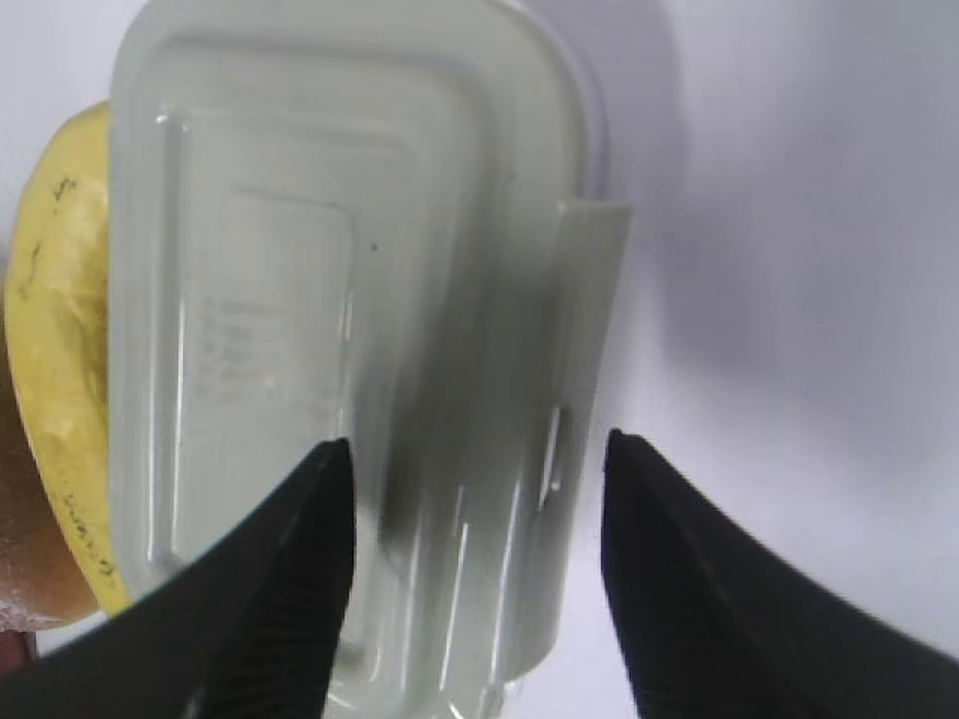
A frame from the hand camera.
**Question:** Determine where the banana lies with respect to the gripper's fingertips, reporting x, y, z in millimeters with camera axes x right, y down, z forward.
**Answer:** (-116, -37, 82)

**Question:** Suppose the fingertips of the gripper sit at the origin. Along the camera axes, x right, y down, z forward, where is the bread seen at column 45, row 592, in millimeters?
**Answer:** (-131, 53, 102)

